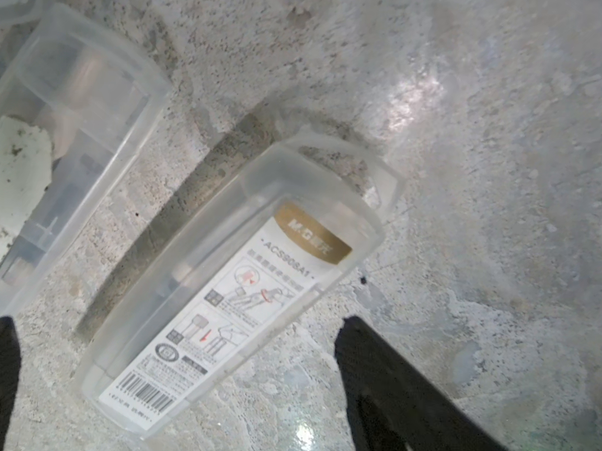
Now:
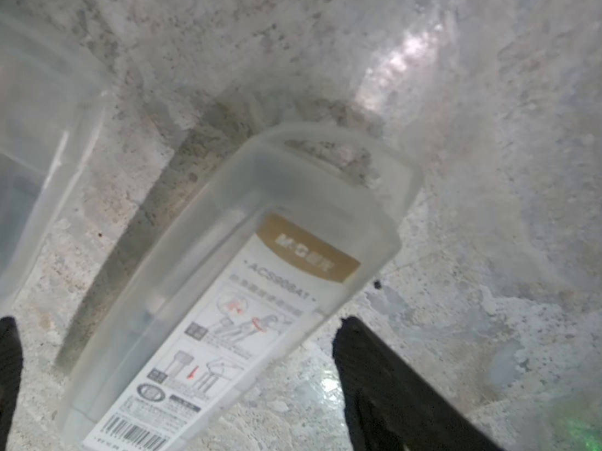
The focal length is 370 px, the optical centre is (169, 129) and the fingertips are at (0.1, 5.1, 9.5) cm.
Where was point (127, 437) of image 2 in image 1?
[138, 395]
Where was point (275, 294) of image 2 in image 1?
[283, 270]
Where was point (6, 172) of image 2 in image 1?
[75, 150]
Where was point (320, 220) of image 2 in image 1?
[324, 211]
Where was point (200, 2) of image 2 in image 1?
[246, 35]
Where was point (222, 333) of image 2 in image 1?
[235, 302]
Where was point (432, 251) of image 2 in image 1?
[409, 255]
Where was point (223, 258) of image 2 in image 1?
[244, 235]
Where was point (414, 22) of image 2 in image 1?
[406, 68]
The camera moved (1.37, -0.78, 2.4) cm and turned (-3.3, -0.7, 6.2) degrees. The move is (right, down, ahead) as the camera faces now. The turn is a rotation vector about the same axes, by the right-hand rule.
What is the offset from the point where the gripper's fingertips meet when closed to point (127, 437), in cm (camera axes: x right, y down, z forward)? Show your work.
Match in image 1: (138, 395)
Lens distortion: small
With the camera's turn undone = (138, 395) rotated by (3.3, 0.7, -6.2) degrees = (170, 365)
Parallax in y = 365 - 437 = -72 px
Pixels from centre = 365 - 129 = 236 px
Depth = (focal length * move down - pixels from centre * move ahead) / parallax = (370 * (-0.78) - 236 * 2.4) / (-72) = (-288.6 - 566.4) / (-72) = -855 / (-72) = 11.9 cm
Right of the camera ≈ -1.4 cm
Down from the camera ≈ 9.3 cm
From the fingertips = (right, down, depth) - fingertips = (-1.4, 9.3, 11.9) - (0.1, 5.1, 9.5) = (-1.5, 4.2, 2.4) cm
Between the fingers? no
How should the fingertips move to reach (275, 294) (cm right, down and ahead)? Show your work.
Match in image 1: (283, 270)
Lens distortion: small
With the camera's turn undone = (283, 270) rotated by (3.3, 0.7, -6.2) degrees = (299, 234)
Parallax in y = 234 - 294 = -60 px
Pixels from centre = 234 - 129 = 105 px
Depth = (focal length * move down - pixels from centre * move ahead) / parallax = (370 * (-0.78) - 105 * 2.4) / (-60) = (-288.6 - 252) / (-60) = -540.6 / (-60) = 9.0 cm
Right of the camera ≈ 2.6 cm
Down from the camera ≈ 3.8 cm
From the fingertips = (right, down, depth) - fingertips = (2.6, 3.8, 9.0) - (0.1, 5.1, 9.5) = (2.5, -1.3, -0.5) cm
Between the fingers? maybe
